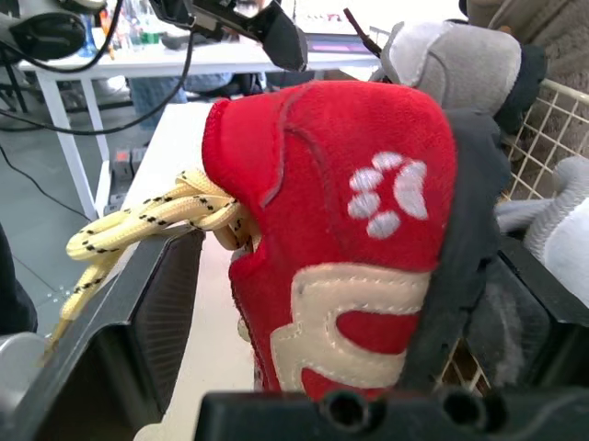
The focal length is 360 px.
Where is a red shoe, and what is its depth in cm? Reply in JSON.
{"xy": [340, 167], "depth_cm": 6.8}
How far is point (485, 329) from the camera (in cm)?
7.7
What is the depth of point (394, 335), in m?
0.072
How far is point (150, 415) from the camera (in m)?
0.069
